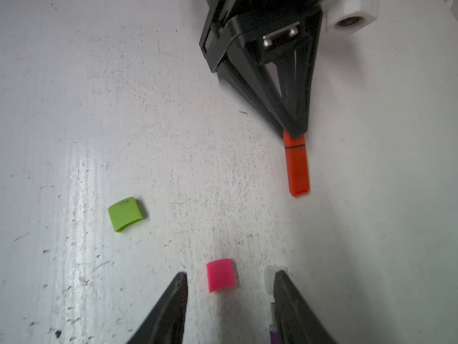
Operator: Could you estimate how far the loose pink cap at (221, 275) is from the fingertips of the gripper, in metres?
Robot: About 0.04 metres.
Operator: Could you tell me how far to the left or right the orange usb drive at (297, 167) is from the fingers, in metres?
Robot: Right 0.06 metres.
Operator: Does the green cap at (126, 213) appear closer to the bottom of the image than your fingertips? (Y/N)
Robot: N.
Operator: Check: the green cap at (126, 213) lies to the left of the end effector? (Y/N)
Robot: Y.
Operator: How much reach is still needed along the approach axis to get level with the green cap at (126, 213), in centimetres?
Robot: About 4 centimetres.
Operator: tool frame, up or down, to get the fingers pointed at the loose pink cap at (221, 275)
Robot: Down.
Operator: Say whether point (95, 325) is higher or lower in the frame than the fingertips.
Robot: Lower.
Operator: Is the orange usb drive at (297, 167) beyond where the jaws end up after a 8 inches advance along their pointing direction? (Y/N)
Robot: N.
